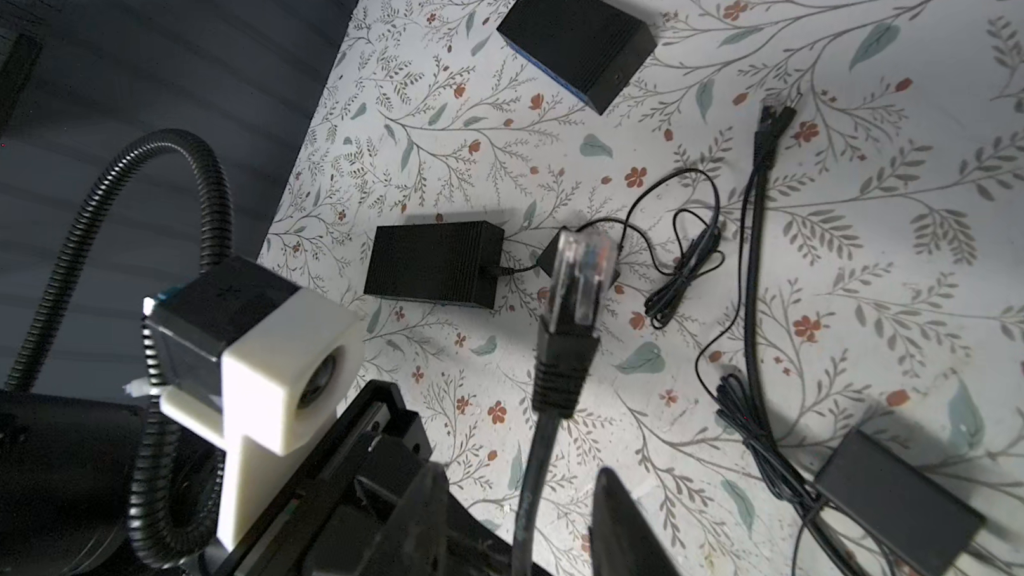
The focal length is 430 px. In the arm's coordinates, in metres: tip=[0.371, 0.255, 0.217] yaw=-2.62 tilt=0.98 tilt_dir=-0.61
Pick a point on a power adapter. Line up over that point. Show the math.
Power adapter: at (913, 516)
Where the gripper would land: (695, 449)
Offset right in the picture: about 0.091 m
Offset up in the picture: about -0.021 m
Picture right, in the arm's axes = (cos(yaw), sin(yaw)) = (cos(-2.62), sin(-2.62)) = (-0.867, -0.498)
Picture up, in the arm's axes = (-sin(yaw), cos(yaw)) = (0.498, -0.867)
Move = offset right * picture right + offset up * picture up = 0.091 * (-0.867, -0.498) + (-0.021) * (0.498, -0.867) = (-0.089, -0.027) m
Goal = tip + move = (0.371, 0.255) + (-0.089, -0.027) = (0.282, 0.228) m
Distance to move = sqrt((-0.089)^2 + (-0.027)^2) = 0.093 m
Lined up already (within 0.02 m)? 0.093 >= 0.02, so no
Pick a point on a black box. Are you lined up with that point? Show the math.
Black box: at (575, 35)
Where the gripper would land: (695, 449)
Offset right in the picture: about -0.042 m
Offset up in the picture: about 0.296 m
Picture right, in the arm's axes = (cos(yaw), sin(yaw)) = (cos(-2.62), sin(-2.62)) = (-0.867, -0.498)
Picture up, in the arm's axes = (-sin(yaw), cos(yaw)) = (0.498, -0.867)
Move = offset right * picture right + offset up * picture up = -0.042 * (-0.867, -0.498) + 0.296 * (0.498, -0.867) = (0.184, -0.236) m
Goal = tip + move = (0.371, 0.255) + (0.184, -0.236) = (0.555, 0.019) m
Distance to move = sqrt(0.184^2 + (-0.236)^2) = 0.299 m
Lined up (within 0.02 m)? 0.299 >= 0.02, so no
